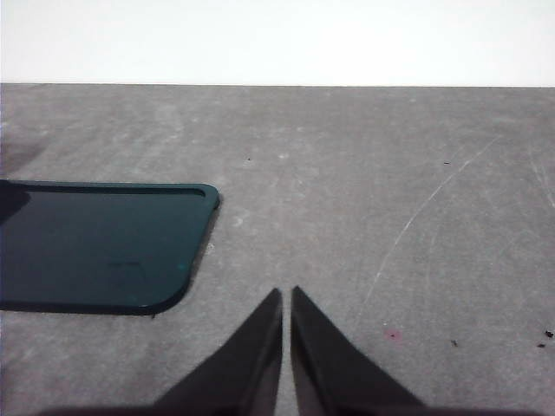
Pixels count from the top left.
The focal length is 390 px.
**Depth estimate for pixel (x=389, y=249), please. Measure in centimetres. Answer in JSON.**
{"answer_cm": 31.9}

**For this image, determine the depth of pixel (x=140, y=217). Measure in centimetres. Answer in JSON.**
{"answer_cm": 35.6}

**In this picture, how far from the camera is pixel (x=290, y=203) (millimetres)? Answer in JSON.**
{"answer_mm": 377}

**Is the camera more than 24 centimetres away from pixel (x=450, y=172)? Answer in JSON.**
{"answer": true}

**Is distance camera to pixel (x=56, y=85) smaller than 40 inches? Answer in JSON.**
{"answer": true}

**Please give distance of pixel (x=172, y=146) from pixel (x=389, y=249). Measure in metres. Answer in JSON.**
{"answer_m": 0.302}

